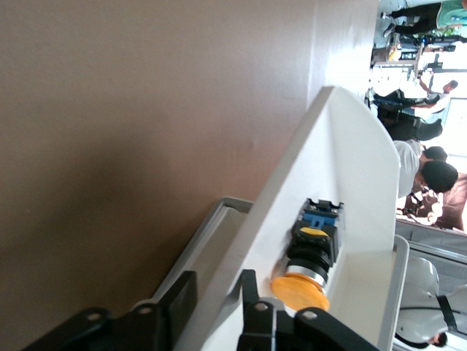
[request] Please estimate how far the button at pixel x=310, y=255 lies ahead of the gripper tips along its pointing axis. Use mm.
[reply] 32 mm.
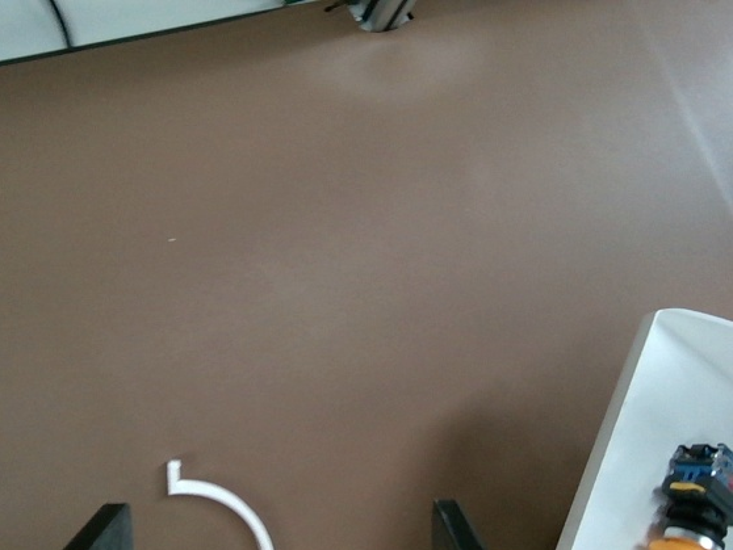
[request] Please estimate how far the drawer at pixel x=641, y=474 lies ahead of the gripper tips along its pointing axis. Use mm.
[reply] 207 mm.
